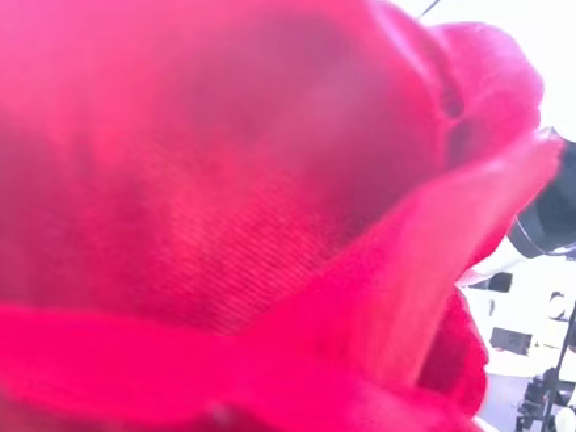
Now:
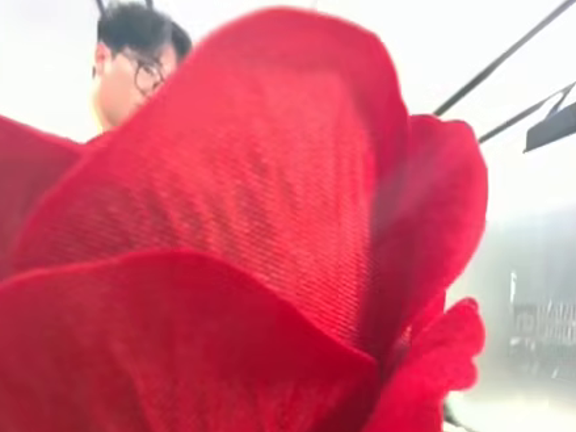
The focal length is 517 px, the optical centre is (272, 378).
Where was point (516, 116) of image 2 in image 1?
out of view
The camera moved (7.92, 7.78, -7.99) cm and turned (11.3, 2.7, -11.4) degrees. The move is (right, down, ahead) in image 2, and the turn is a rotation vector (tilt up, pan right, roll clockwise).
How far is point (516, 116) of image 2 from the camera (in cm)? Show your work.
Same point in image 1: out of view, so can't triangulate
Depth by eye ≈ 278.8 cm
